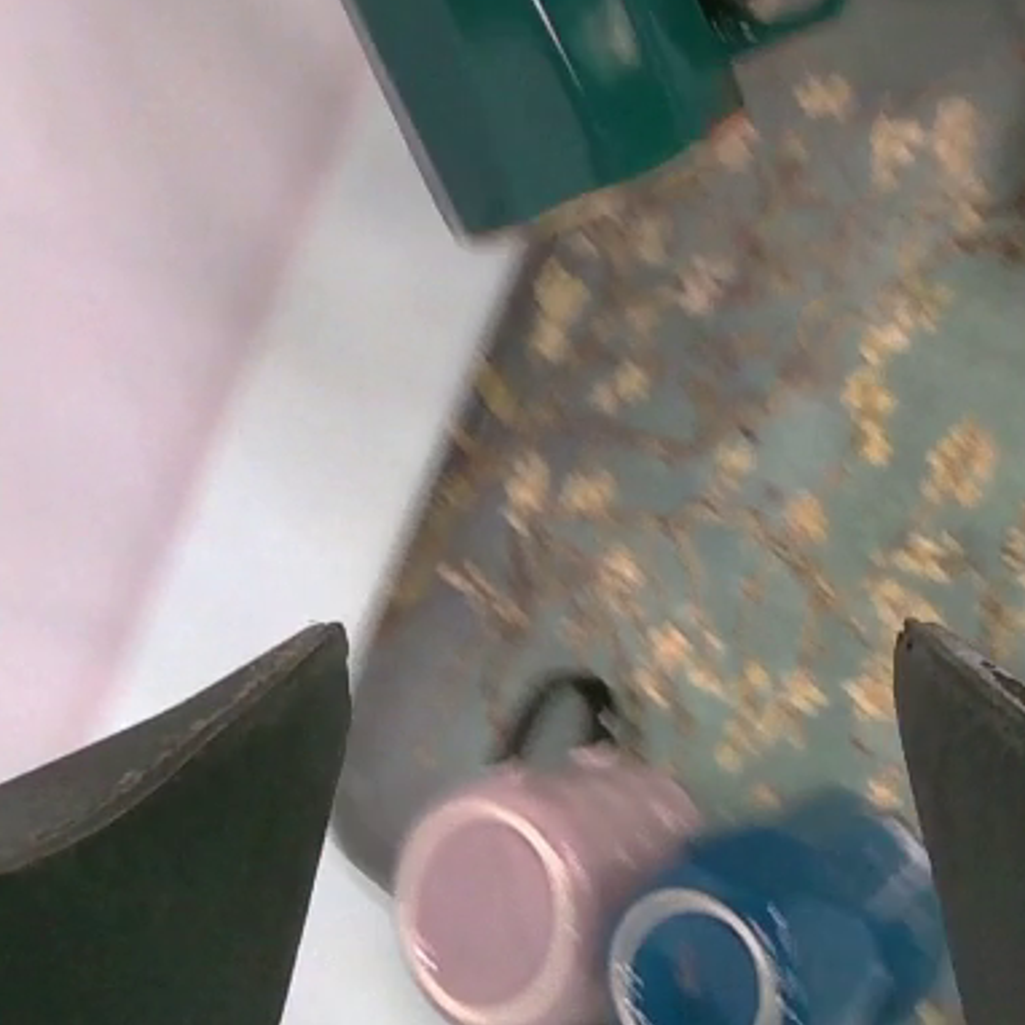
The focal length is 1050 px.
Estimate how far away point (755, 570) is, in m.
0.403
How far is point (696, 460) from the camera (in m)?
0.425
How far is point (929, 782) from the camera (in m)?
0.134
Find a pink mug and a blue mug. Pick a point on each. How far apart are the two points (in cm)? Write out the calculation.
Pink mug: pixel (521, 865), depth ≈ 33.4 cm
Blue mug: pixel (766, 964), depth ≈ 26.2 cm
Gap across the image ≈ 6.9 cm
Depth gap = 33.4 - 26.2 = 7.2 cm
Total distance = √(gap across the image² + depth gap²) = √(6.9² + 7.2²) = 10.0 cm
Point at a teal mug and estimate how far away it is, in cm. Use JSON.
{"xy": [551, 46], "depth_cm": 22.2}
